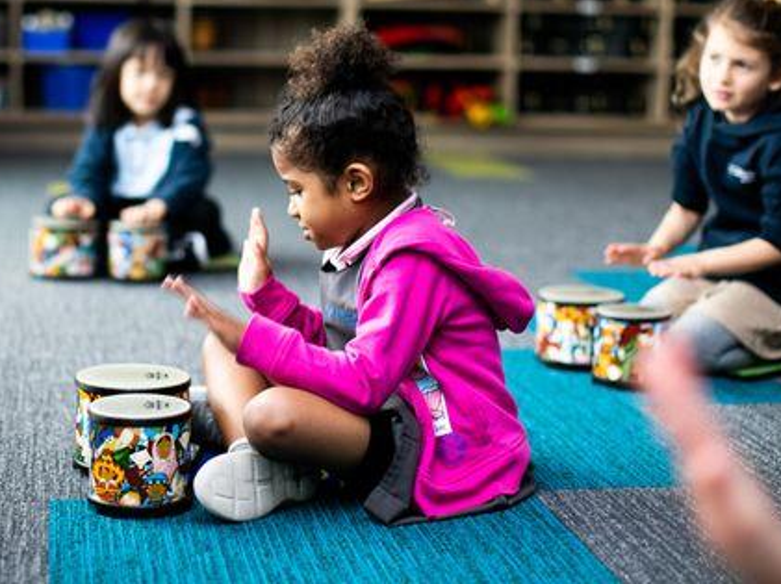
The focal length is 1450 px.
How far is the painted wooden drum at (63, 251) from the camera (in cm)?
338.1
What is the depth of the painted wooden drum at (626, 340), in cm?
246.9
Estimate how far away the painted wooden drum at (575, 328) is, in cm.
260.9
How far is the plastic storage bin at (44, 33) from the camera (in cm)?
618.8
